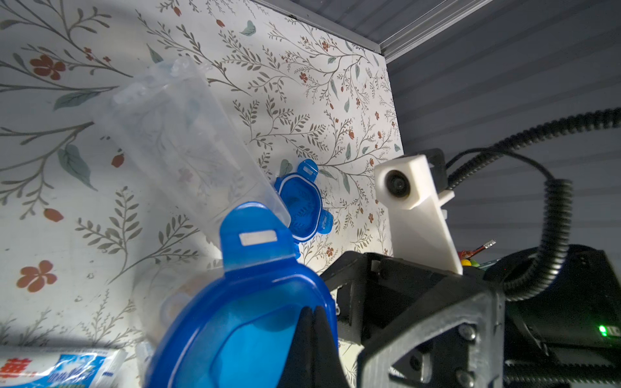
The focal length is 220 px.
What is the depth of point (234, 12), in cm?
25.7
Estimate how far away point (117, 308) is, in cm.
16.1
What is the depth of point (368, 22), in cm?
46.5
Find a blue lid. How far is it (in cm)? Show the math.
Pixel: (298, 191)
Endpoints: (294, 172), (315, 233)
Size in the image = √((315 − 294)² + (233 − 172)²) = 65 px
Physical size ≈ 8.2 cm
Depth = focal length × physical size / size in the image = 220 × 8.2 / 65 = 27.8 cm
